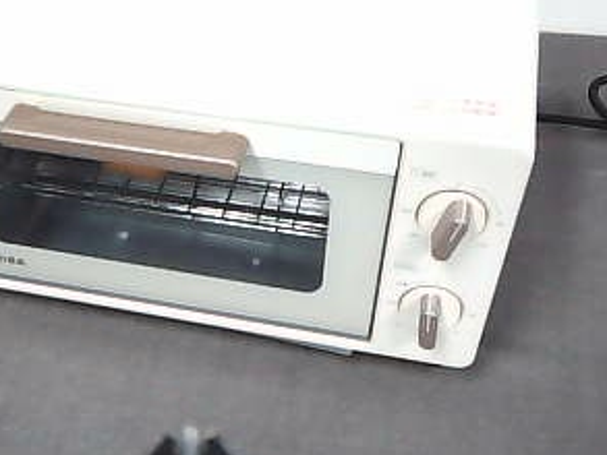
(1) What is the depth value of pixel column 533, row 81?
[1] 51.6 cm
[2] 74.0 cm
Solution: [1] 51.6 cm
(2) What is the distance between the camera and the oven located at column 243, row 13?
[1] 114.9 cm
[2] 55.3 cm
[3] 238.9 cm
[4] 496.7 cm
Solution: [2] 55.3 cm
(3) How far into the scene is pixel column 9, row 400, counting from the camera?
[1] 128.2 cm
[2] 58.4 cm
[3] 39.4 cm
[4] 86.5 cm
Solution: [2] 58.4 cm
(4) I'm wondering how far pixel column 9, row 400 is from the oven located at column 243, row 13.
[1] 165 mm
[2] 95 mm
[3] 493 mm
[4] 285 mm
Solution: [4] 285 mm
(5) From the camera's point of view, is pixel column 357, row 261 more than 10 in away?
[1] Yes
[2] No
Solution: [1] Yes
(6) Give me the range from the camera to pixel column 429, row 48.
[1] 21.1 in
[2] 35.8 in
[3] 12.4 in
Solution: [1] 21.1 in
